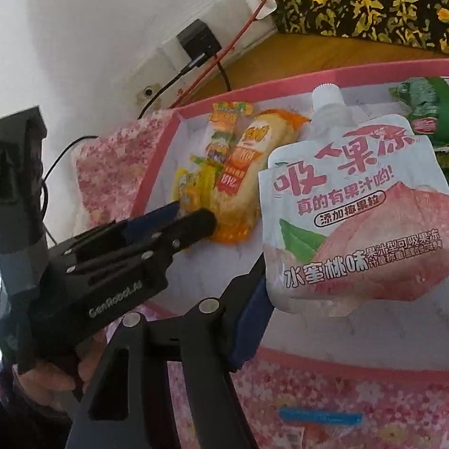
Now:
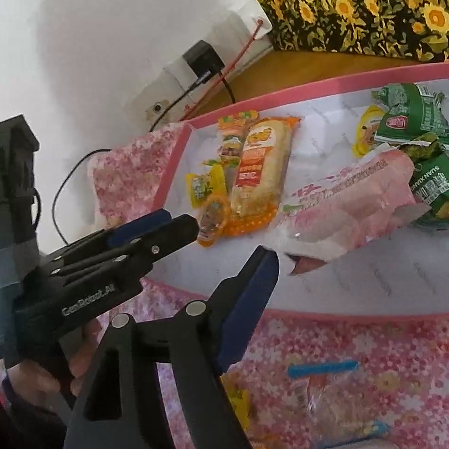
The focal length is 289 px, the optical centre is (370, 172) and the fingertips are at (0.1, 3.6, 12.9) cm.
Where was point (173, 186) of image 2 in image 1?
[158, 181]
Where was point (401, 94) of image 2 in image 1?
[428, 90]
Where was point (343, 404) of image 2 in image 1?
out of view
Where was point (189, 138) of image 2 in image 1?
[177, 129]
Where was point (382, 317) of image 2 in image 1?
[391, 369]
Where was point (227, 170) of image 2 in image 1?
[217, 169]
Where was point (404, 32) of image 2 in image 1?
[427, 18]
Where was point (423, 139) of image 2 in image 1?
out of view
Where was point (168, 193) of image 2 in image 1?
[152, 189]
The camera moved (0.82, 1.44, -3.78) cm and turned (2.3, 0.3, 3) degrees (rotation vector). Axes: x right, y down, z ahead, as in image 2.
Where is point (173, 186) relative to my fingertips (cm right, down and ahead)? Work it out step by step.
In image 1: (158, 181)
Lens distortion: too large to triangulate
Depth by eye ≈ 24.3 cm
Right of the camera ≈ -19.9 cm
Down from the camera ≈ 1.4 cm
From the fingertips = (right, down, depth) − fingertips = (-19.9, 1.4, 24.3) − (0.1, 3.6, 12.9) = (-20.0, -2.2, 11.4) cm
Between the fingers? no
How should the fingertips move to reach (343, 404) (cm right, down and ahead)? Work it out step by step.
In image 1: out of view, so can't triangulate
Depth by eye ≈ 12.7 cm
Right of the camera ≈ -1.6 cm
Down from the camera ≈ 13.5 cm
From the fingertips = (right, down, depth) − fingertips = (-1.6, 13.5, 12.7) − (0.1, 3.6, 12.9) = (-1.7, 9.9, -0.2) cm
Between the fingers? no
